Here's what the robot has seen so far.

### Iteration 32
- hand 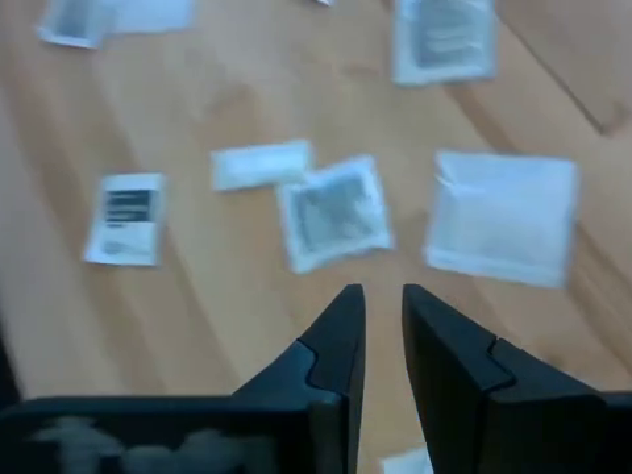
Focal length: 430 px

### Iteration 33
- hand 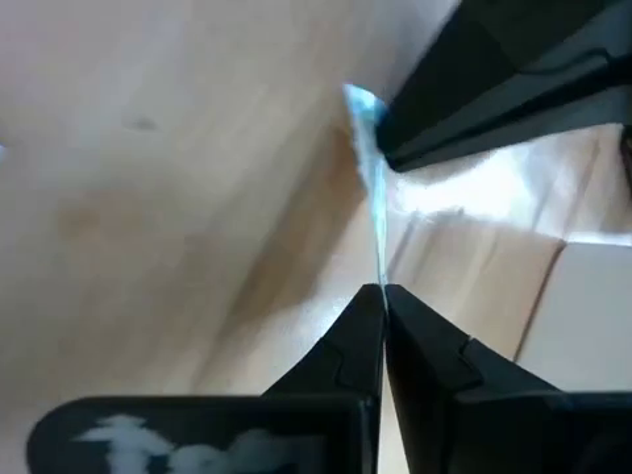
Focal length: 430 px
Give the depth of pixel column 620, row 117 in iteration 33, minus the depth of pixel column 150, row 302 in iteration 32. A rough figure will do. -16 centimeters
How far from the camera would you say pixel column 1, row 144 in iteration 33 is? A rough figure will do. Around 6 centimeters
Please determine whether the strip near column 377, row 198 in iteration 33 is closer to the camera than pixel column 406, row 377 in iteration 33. No
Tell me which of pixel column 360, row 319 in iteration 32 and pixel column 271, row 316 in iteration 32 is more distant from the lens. Pixel column 271, row 316 in iteration 32
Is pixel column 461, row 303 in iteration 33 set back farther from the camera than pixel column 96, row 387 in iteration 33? Yes
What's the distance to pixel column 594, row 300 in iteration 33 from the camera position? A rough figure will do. Around 19 centimeters
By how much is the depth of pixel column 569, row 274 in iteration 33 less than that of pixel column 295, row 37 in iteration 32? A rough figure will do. 5 centimeters
